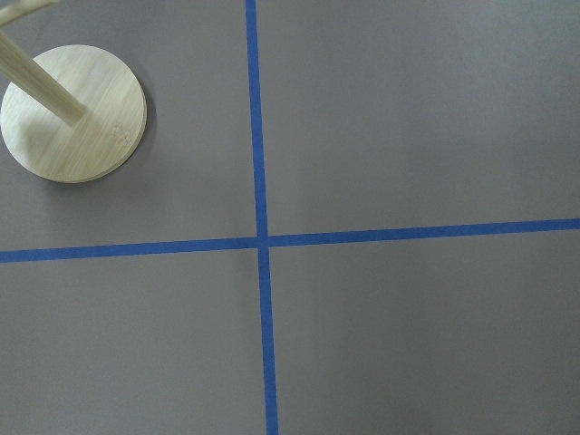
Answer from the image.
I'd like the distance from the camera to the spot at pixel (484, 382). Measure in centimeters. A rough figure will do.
37
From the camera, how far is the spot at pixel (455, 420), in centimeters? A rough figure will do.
37
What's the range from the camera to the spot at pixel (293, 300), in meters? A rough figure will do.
0.37
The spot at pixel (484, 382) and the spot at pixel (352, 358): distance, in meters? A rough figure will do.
0.12
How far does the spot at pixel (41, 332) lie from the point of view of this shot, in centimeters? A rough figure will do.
37
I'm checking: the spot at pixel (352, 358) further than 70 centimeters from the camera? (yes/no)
No
